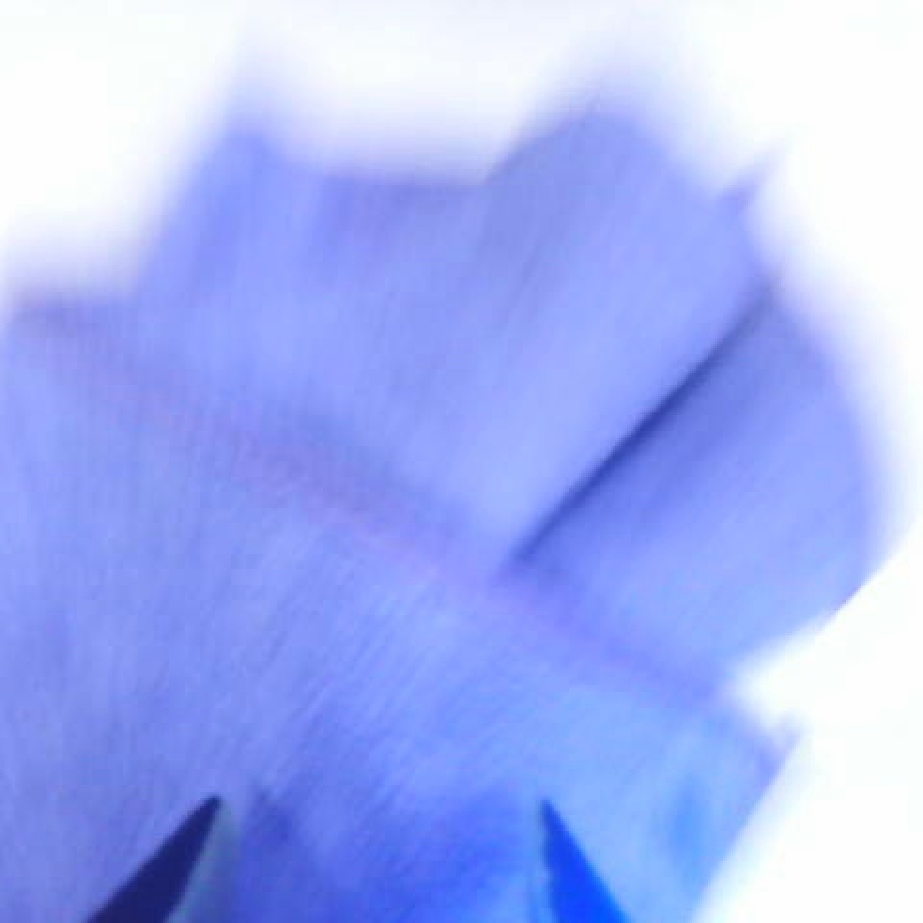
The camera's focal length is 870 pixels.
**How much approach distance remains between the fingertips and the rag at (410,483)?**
8.2cm.

